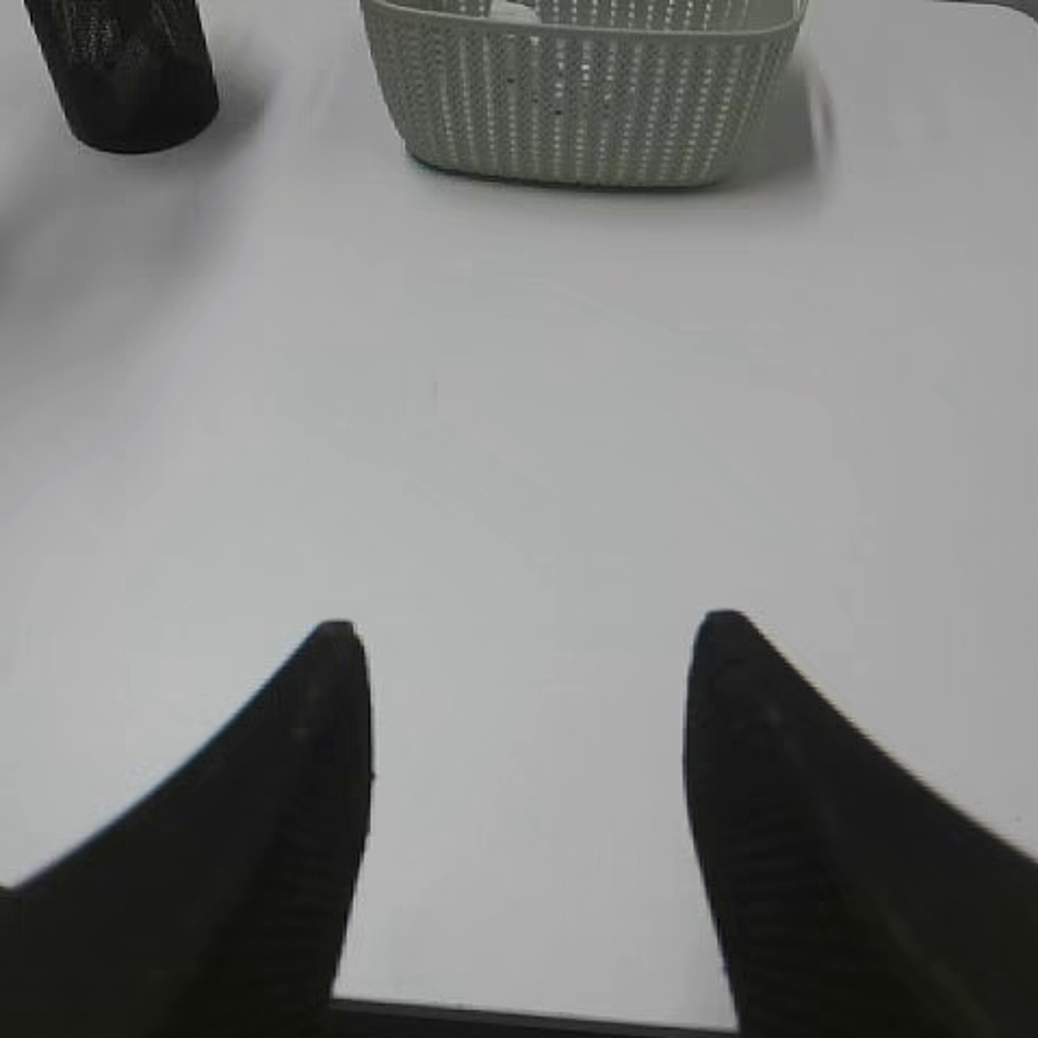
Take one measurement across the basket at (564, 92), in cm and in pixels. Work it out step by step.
Actual span ≈ 17.6 cm
Edge pixels: (384, 93), (770, 93)
Apparent span = 770 − 384 = 386 px
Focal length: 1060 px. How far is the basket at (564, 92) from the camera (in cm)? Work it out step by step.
Distance = focal length × actual span / apparent span = 1060 × 17.6 / 386 = 48.3 cm
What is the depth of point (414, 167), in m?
0.524
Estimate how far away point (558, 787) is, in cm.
33.5
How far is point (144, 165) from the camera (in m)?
0.519
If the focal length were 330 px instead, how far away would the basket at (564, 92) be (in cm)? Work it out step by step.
Distance = focal length × actual span / apparent span = 330 × 17.6 / 386 = 15.0 cm
